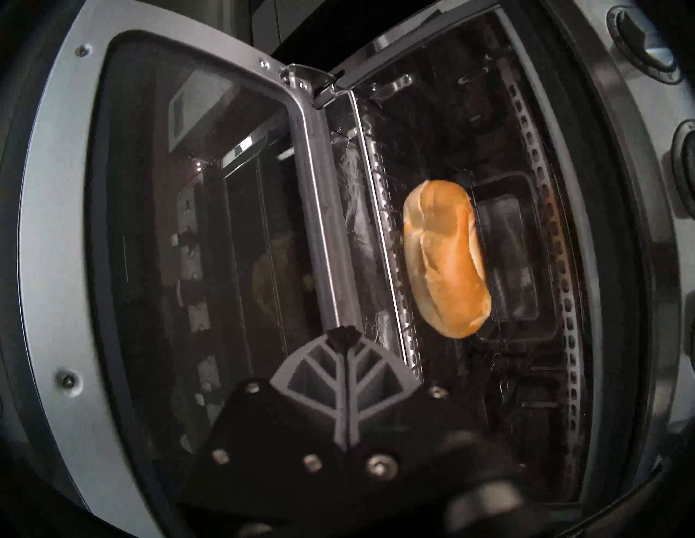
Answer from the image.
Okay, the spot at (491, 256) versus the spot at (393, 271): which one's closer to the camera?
The spot at (393, 271)
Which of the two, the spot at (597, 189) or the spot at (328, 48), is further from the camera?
The spot at (328, 48)
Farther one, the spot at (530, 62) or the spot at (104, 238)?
The spot at (530, 62)
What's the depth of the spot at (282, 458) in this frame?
0.052 m
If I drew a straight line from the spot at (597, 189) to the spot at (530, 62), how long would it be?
0.080 m
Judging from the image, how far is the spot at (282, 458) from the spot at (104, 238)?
0.110 m
